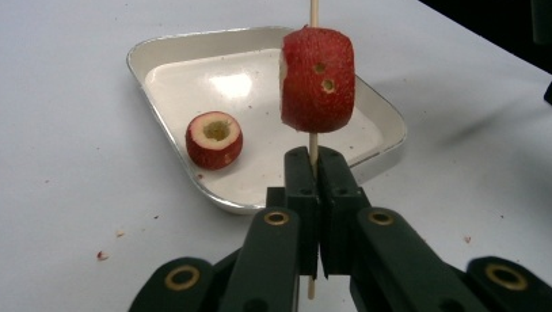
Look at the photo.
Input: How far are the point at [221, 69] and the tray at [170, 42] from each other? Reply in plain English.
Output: Best guess: 40 mm.
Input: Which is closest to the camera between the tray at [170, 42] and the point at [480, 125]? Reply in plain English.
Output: the tray at [170, 42]
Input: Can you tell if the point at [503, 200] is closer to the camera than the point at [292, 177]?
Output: No
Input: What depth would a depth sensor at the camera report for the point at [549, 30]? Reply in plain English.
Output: Roughly 161 mm from the viewpoint.
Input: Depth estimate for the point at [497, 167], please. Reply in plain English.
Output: Roughly 220 mm.
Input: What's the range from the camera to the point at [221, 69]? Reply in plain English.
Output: Depth: 223 mm.
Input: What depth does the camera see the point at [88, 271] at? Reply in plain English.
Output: Depth: 118 mm.
